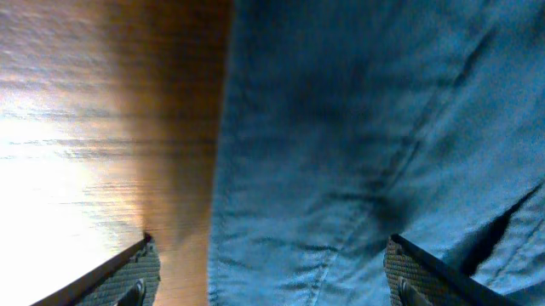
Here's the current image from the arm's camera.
If the end effector travels 2 cm straight along where it's pointed, does it stop short of the navy garment at (383,137)? Yes or no?
Answer: no
From the hand camera, give the navy garment at (383,137)'s vertical offset from the gripper centerline. Roughly is fine. Use a full sentence.
Answer: In the wrist view, the vertical jog that puts the tool tip in line with the navy garment at (383,137) is 4 cm up.
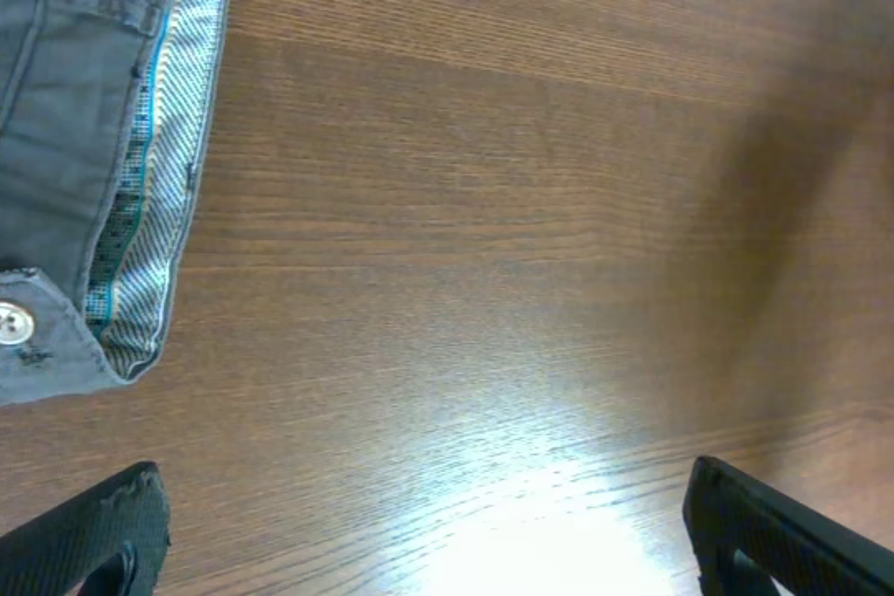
If the end effector travels 3 cm straight along where it's pointed, does it stop short of the small metal button at (4,322)? Yes or no?
Answer: yes
From the hand camera, give the garment at (58,88)'s vertical offset from the gripper centerline. Roughly is fine. Use a full sentence.
Answer: In the wrist view, the vertical jog that puts the tool tip in line with the garment at (58,88) is 6 cm up.
